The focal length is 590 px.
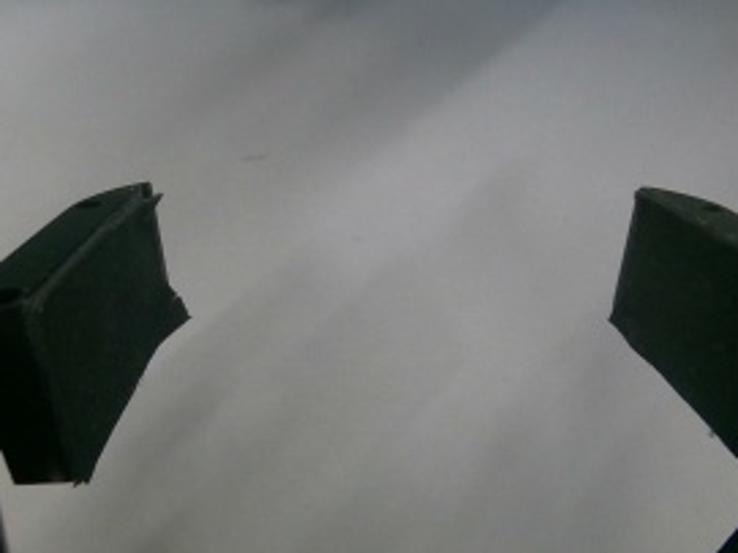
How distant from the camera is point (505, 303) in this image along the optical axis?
13.4cm

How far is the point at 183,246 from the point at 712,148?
5.22 inches

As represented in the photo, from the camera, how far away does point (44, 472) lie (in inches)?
2.84

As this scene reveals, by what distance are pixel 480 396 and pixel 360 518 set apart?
35 millimetres

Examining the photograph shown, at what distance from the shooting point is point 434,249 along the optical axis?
136 millimetres

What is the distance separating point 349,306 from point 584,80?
0.086 m

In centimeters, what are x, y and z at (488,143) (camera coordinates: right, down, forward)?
(2.9, -3.3, 14.5)

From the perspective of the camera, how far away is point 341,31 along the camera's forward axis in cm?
15.1

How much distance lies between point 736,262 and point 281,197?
0.299ft

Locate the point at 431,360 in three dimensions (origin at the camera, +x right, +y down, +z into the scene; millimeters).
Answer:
(13, 18, 128)

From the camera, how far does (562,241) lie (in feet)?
0.457

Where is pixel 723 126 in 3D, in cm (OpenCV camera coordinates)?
(9.2, -3.9, 15.3)

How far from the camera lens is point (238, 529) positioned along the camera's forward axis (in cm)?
11.4

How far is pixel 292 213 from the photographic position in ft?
0.443

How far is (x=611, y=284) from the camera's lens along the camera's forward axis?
137 millimetres

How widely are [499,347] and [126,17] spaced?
4.77 inches

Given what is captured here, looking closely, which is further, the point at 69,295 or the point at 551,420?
the point at 551,420

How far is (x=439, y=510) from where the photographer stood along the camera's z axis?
0.391 ft

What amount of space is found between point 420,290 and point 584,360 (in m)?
0.039

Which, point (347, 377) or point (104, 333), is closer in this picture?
point (104, 333)

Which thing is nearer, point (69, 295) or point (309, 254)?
point (69, 295)
